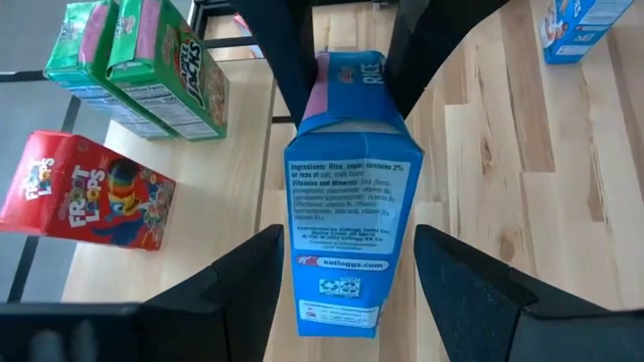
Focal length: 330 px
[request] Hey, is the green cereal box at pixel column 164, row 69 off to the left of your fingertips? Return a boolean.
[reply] True
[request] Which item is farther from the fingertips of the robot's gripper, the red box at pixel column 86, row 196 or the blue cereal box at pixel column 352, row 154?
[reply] The red box
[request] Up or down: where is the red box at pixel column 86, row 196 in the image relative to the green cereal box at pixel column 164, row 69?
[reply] Down
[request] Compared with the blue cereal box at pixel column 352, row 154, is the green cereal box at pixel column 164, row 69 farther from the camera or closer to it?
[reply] Farther
